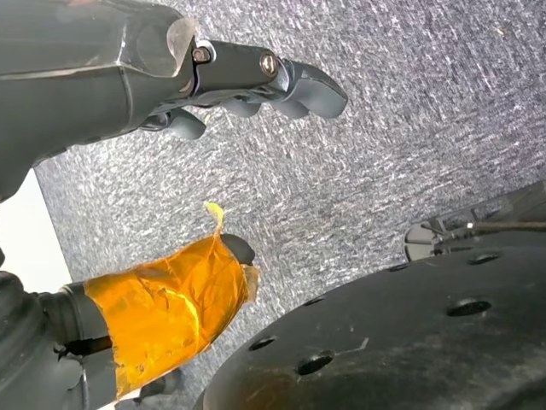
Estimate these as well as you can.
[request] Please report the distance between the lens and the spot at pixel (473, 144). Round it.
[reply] Close to 53 centimetres.
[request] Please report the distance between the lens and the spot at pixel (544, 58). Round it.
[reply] Close to 48 centimetres.
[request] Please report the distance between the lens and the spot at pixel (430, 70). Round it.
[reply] Close to 54 centimetres.
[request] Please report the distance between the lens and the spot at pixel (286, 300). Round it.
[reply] Close to 71 centimetres.
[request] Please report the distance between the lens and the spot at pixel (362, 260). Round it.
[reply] Close to 63 centimetres.
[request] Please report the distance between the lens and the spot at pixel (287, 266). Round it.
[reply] Close to 70 centimetres.
